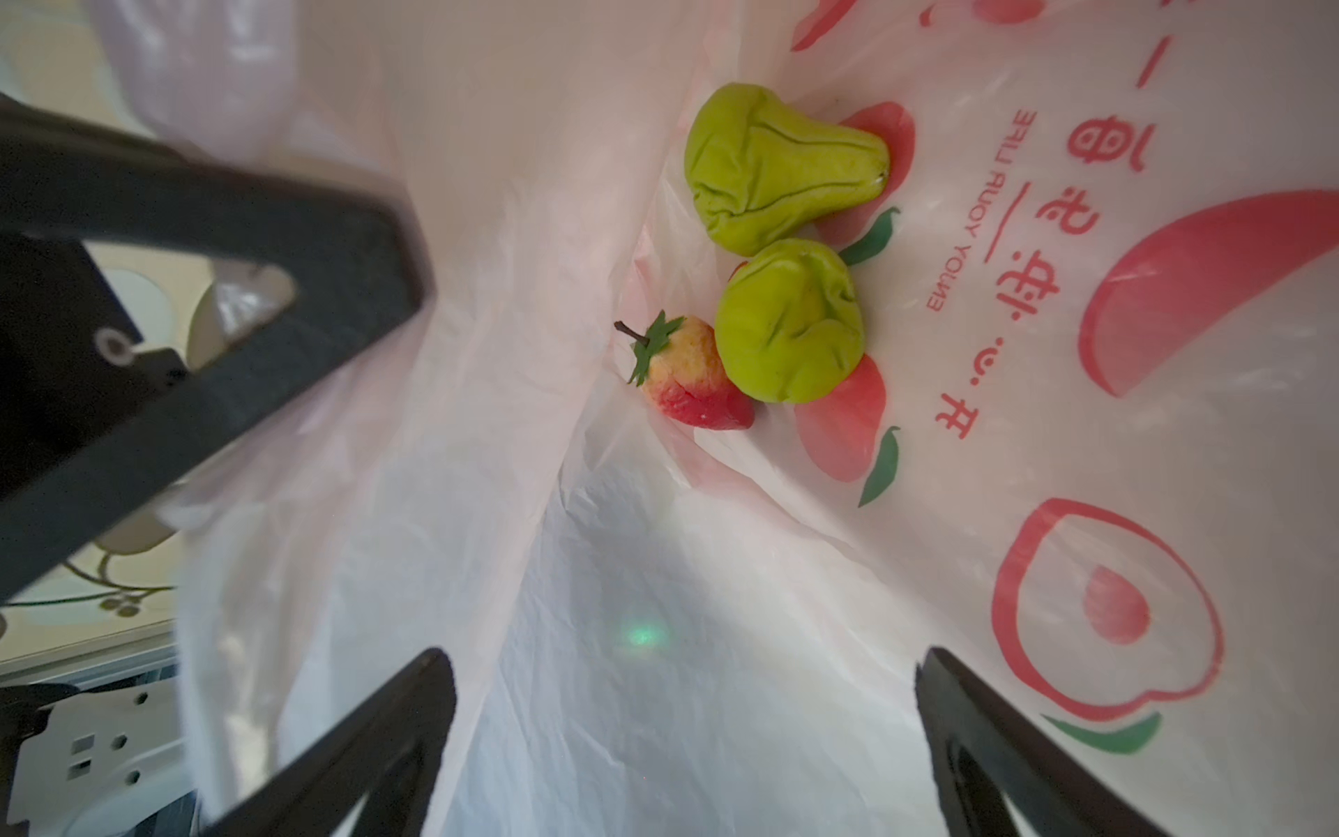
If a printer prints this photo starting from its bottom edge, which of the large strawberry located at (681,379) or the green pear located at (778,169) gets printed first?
the large strawberry

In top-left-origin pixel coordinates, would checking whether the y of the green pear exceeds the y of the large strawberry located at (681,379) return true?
no

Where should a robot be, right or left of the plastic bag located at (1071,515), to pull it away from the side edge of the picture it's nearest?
left

